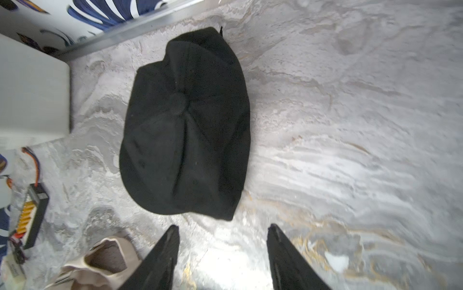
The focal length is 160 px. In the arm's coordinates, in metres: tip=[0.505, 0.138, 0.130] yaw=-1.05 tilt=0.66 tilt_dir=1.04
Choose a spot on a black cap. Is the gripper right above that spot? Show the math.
Black cap: at (187, 140)
Where the gripper would land: (258, 194)
Gap right in the picture ≈ -0.047 m
Gap up in the picture ≈ 0.056 m
Picture right, in the arm's axes = (cos(yaw), sin(yaw)) = (cos(-1.05), sin(-1.05)) = (0.498, -0.867)
Picture up, in the arm's axes = (-sin(yaw), cos(yaw)) = (0.867, 0.498)
Move = gap right × picture right + gap up × picture up = -0.047 × (0.498, -0.867) + 0.056 × (0.867, 0.498) = (0.025, 0.069) m
Target = tip + move = (0.505, 0.138) + (0.025, 0.069) = (0.530, 0.207) m
Length of the move = √(0.025² + 0.069²) = 0.073 m
Lined up (within 0.02 m)? 0.073 ≥ 0.02, so no
